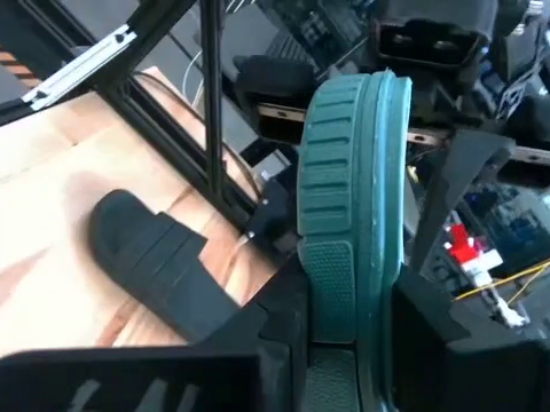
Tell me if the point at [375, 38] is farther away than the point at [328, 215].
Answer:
Yes
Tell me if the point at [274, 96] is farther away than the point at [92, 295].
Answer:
No
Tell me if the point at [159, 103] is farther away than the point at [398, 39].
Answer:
Yes
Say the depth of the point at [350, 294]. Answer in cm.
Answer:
9.0
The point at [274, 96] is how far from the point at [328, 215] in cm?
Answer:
13.5
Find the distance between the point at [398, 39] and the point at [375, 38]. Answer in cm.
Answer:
1.1
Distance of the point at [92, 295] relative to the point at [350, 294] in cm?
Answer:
36.5
